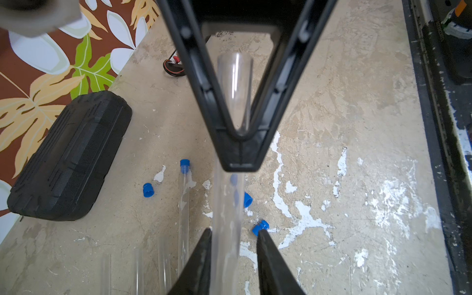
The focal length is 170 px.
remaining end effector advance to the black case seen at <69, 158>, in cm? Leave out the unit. 18.9
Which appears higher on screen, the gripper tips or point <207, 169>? Point <207, 169>.
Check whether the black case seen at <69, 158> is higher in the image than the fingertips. Yes.
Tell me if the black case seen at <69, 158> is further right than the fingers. No.
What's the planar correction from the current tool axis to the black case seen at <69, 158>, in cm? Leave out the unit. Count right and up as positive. (-29.3, -6.2)
